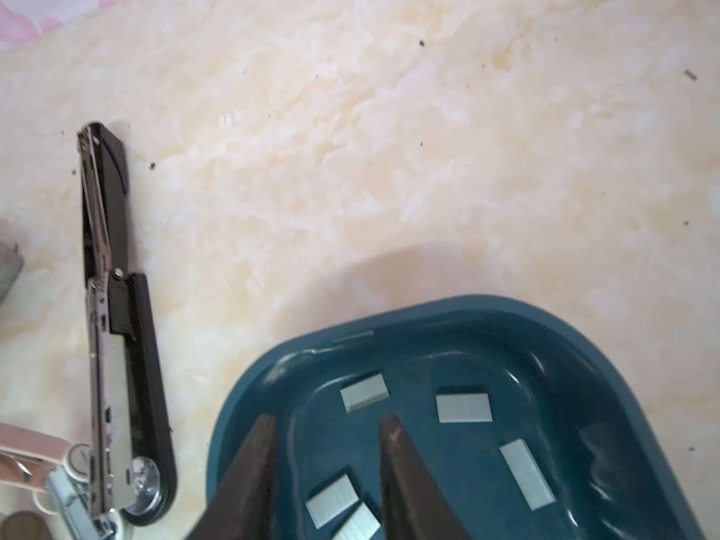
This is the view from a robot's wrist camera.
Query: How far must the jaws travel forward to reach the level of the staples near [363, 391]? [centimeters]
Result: 7.3 centimeters
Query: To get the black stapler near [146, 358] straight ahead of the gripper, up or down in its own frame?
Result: down
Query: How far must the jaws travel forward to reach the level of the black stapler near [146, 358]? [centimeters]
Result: 11.0 centimeters
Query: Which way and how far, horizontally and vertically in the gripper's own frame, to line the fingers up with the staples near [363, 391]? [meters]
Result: right: 0.024 meters, then down: 0.069 meters
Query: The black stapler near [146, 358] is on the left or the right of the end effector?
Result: left
